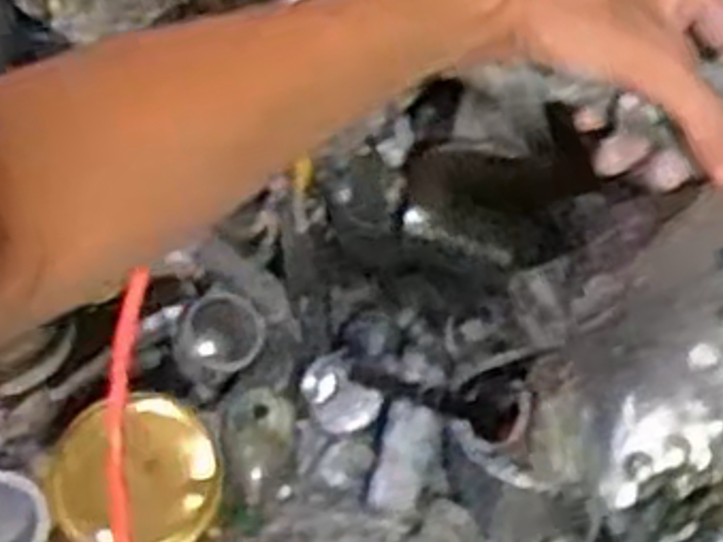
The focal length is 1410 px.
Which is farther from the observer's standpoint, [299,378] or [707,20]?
[299,378]

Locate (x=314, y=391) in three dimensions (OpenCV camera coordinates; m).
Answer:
(-0.051, 0.129, 1.530)

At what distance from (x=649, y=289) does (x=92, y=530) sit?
0.821m

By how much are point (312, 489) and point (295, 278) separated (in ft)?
0.790

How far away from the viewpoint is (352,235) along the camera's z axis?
148.4 cm

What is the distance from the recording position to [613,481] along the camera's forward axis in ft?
1.945

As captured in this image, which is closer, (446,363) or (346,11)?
(346,11)

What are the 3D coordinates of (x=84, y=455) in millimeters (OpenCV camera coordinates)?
(-259, 172, 1314)

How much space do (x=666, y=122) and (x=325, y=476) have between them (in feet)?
3.200

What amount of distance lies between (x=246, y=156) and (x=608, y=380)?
204 millimetres

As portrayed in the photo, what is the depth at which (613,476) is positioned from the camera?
1.941 ft

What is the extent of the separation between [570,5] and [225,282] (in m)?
0.991

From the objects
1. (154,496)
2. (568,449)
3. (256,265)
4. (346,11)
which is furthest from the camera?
(256,265)

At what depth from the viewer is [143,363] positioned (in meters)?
1.608

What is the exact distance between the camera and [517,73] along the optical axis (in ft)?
2.035

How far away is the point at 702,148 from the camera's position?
578mm

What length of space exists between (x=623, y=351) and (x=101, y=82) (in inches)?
10.55

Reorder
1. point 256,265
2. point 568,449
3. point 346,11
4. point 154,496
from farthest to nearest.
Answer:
point 256,265 → point 154,496 → point 568,449 → point 346,11

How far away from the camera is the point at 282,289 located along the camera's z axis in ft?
4.911

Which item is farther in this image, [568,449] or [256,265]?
[256,265]

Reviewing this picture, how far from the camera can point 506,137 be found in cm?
135.7

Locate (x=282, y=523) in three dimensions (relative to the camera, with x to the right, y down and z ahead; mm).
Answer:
(-86, 272, 1541)

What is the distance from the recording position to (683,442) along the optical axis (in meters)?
0.583
